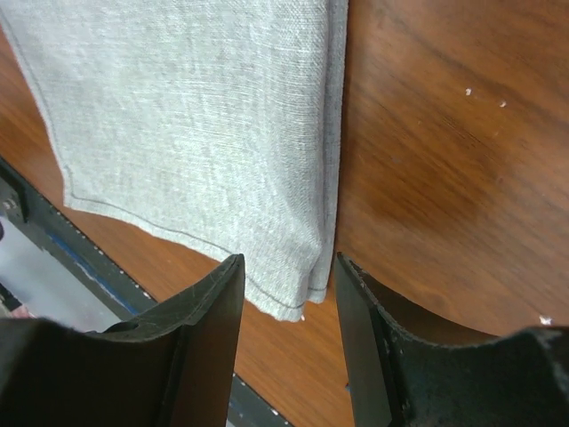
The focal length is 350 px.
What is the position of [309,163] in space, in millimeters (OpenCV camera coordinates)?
(8, -25, 157)

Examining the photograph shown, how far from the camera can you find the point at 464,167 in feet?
0.441

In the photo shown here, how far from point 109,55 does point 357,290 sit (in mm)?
198

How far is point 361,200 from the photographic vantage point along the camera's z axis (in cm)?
16.7

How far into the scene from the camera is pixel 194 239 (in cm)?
25.6

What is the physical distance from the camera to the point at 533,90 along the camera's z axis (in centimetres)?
11.1

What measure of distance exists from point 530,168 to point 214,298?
0.117 metres

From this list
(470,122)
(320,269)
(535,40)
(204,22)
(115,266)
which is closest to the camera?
(535,40)

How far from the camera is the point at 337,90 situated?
5.51 inches

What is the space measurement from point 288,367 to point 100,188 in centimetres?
21.7

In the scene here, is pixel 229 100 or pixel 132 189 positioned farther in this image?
pixel 132 189

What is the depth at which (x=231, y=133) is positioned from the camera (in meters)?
0.185

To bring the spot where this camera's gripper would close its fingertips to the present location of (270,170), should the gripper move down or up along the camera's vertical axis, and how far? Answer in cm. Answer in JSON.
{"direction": "up", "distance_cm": 4.2}

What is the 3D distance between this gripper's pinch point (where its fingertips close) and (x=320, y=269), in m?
0.052

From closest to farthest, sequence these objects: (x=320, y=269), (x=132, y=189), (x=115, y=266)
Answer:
(x=320, y=269)
(x=132, y=189)
(x=115, y=266)

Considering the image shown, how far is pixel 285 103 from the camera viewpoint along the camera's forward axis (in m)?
0.147

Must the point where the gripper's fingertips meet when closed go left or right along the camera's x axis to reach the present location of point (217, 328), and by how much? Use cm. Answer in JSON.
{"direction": "left", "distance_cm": 1.9}

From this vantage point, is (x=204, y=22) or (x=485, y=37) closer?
(x=485, y=37)

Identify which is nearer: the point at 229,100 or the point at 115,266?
the point at 229,100

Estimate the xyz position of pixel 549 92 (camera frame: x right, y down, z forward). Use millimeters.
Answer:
(82, -40, 109)

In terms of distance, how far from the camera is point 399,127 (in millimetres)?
140

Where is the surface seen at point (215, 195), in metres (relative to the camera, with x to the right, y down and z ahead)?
(-0.048, -0.015, 0.219)

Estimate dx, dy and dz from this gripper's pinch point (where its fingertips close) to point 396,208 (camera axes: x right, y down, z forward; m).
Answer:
(0.049, -0.023, 0.010)

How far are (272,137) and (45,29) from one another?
0.178 meters

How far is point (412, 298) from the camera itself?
7.21 inches

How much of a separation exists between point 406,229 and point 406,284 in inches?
1.32
